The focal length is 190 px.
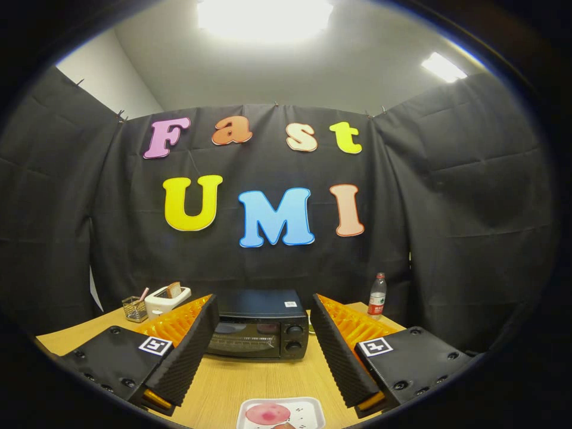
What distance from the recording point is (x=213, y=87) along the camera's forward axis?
1616 millimetres

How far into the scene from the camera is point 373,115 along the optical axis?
1.174 metres

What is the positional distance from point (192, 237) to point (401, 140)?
125.1 centimetres

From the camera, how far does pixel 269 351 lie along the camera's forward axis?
345 mm

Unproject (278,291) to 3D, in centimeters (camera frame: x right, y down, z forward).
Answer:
(-2.1, 28.9, 58.6)

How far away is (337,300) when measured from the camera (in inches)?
33.69

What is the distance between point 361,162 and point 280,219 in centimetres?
60.5

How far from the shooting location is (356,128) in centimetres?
106.5

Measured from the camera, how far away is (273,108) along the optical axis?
40.81 inches

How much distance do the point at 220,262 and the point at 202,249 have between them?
105 mm

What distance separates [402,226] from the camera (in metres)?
0.859

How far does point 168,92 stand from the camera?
59.86 inches

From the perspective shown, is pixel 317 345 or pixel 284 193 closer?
pixel 317 345

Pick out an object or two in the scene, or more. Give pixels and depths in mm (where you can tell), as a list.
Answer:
- black toaster oven (260, 325): 358 mm
- wooden table (252, 381)
- white tray (310, 412)
- white toaster (166, 300): 462 mm
- small wire basket (134, 309)
- plastic bottle (377, 295): 560 mm

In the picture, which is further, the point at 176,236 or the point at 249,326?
the point at 176,236

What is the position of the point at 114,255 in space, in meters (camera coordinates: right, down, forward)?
(-0.914, 0.250, 0.692)

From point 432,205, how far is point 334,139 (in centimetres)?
68.9

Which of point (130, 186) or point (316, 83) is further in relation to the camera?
point (316, 83)
